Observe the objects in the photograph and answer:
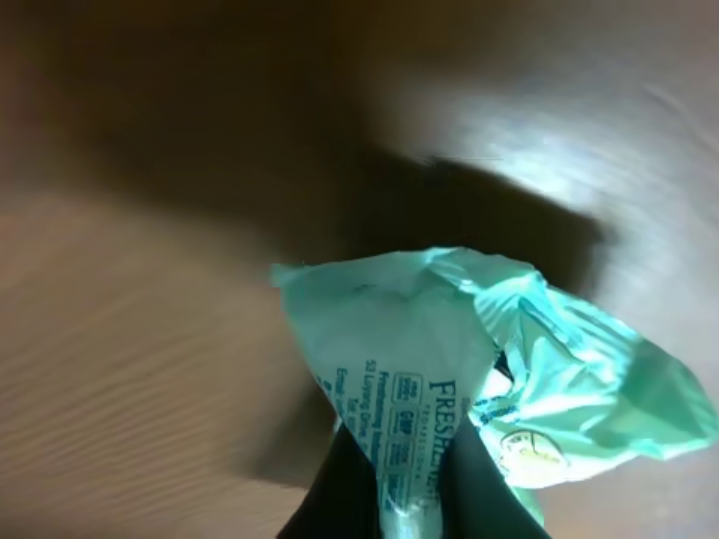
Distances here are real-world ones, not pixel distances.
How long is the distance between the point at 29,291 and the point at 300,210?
6.7cm

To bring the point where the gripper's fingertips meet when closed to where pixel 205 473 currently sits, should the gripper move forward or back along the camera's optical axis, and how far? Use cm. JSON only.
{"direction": "forward", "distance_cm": 6.0}

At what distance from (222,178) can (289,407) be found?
0.219 ft

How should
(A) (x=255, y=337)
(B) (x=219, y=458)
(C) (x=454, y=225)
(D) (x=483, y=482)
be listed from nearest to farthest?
1. (D) (x=483, y=482)
2. (C) (x=454, y=225)
3. (A) (x=255, y=337)
4. (B) (x=219, y=458)

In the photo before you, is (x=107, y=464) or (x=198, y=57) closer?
(x=198, y=57)

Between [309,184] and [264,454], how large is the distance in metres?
0.091

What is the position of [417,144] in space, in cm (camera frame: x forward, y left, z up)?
(8.2, -1.0, 2.1)

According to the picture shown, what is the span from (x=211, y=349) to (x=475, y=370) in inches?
2.76

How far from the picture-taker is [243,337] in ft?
0.379

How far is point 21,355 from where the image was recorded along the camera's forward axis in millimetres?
128

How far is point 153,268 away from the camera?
0.345ft

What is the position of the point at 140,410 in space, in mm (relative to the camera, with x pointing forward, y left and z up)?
(138, 60, -39)

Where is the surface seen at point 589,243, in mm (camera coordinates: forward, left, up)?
(90, -44, 5)

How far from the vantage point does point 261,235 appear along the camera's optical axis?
0.097 meters

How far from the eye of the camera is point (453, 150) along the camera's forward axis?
82 mm

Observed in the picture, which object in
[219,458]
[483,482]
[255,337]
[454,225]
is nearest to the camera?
[483,482]

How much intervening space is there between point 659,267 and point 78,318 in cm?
12.7

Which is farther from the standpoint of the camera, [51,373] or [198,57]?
[51,373]

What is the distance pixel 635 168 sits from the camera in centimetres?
8.0

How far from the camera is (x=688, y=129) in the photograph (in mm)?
75

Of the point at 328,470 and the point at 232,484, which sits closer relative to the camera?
the point at 328,470

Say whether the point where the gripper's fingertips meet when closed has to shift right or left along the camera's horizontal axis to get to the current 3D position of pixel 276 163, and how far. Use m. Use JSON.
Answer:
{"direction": "left", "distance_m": 0.022}

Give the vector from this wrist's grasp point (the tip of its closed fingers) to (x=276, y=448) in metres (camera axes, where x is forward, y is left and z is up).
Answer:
(0.048, 0.031, -0.017)

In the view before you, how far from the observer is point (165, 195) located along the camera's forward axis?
9.4 cm

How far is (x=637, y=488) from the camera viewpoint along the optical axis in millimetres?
139

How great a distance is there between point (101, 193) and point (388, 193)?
5.5 centimetres

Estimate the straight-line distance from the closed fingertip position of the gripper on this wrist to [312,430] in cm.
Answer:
4.6
